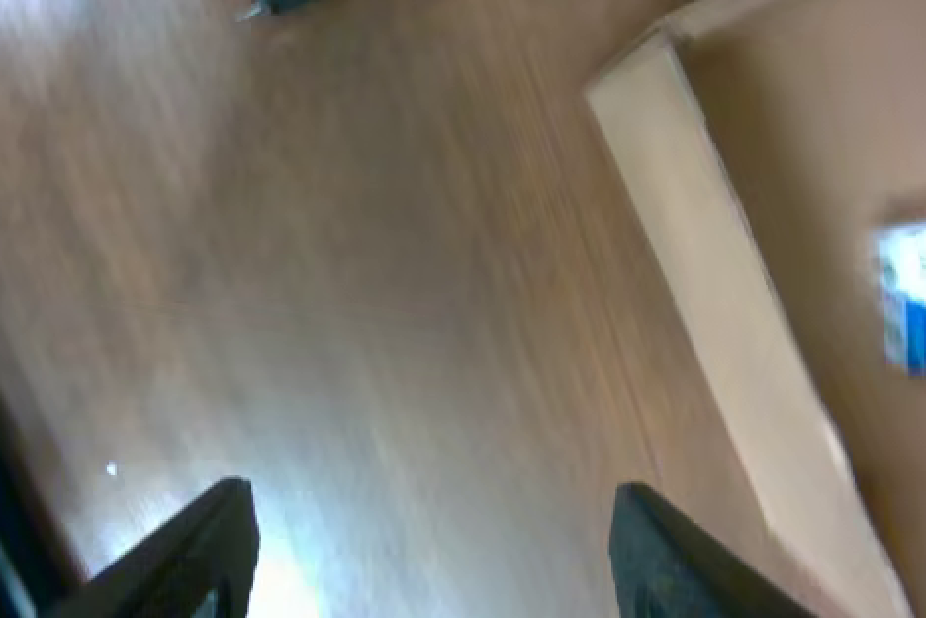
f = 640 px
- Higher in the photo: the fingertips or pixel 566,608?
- The fingertips.
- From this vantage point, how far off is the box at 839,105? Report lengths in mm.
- 238 mm.
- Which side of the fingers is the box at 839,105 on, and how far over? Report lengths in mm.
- Right by 150 mm.
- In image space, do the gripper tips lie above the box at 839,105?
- No.
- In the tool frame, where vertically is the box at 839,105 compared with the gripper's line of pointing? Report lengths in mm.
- Up by 30 mm.
